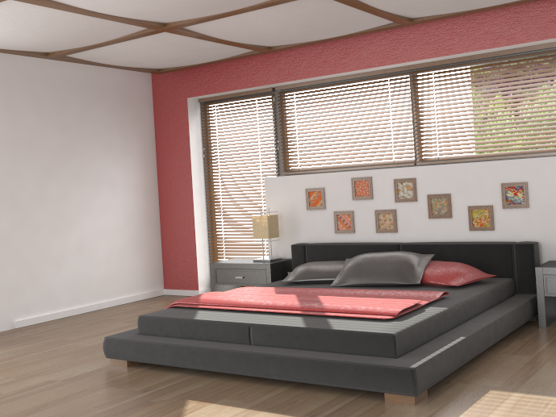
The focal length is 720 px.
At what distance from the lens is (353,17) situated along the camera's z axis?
540 centimetres

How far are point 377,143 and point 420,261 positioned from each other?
150 cm

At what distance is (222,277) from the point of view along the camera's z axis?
22.0 ft

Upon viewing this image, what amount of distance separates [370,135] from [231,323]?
113 inches

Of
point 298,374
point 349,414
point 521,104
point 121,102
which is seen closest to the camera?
point 349,414

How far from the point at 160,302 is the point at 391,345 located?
4.00m

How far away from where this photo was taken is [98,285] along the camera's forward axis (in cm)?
709

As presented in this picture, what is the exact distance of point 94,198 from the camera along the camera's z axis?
709cm

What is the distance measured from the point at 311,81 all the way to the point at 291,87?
0.23 m

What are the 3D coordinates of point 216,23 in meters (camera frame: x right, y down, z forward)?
(-0.46, -1.40, 5.37)

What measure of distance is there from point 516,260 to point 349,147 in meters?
1.94

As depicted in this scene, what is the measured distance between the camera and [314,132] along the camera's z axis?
22.5 feet

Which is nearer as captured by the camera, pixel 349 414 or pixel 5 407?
pixel 349 414

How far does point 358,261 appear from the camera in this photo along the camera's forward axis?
218 inches

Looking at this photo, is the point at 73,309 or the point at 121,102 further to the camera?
the point at 121,102

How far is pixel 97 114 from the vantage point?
7.14 metres

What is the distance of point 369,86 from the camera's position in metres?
6.53

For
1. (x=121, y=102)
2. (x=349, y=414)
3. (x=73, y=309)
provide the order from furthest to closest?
(x=121, y=102), (x=73, y=309), (x=349, y=414)

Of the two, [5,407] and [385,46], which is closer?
[5,407]

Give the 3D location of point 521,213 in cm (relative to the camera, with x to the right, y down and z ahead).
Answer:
(188, 4, 556)

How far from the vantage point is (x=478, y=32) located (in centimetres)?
576

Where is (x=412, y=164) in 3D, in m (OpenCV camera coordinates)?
(1.19, -0.39, 6.32)

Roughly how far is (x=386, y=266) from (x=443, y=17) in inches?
79.8
